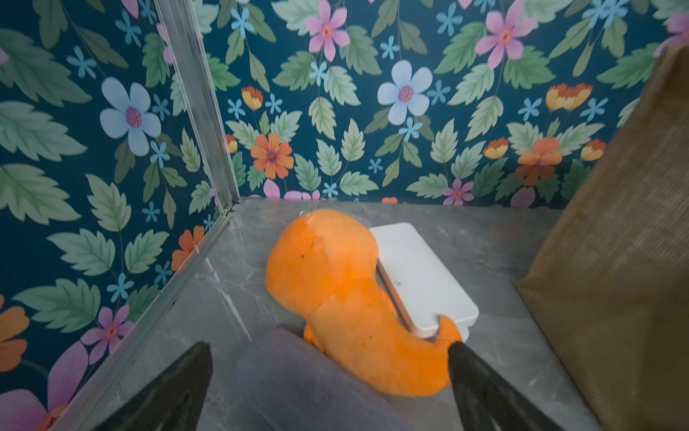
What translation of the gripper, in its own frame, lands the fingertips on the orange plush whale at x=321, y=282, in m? In the tool frame, the offset from the fingertips to the orange plush whale at x=321, y=282 is 0.011m to the left, 0.068m down and 0.117m forward.
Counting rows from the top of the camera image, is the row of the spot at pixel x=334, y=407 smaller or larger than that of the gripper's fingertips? The row number is larger for the spot at pixel x=334, y=407.
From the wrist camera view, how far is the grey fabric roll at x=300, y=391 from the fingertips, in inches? About 4.9in from the grey fabric roll at x=300, y=391.
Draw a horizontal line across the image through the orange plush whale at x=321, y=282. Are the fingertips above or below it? In the image, the fingertips are below the orange plush whale at x=321, y=282.
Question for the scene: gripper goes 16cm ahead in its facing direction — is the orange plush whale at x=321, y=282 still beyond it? No.
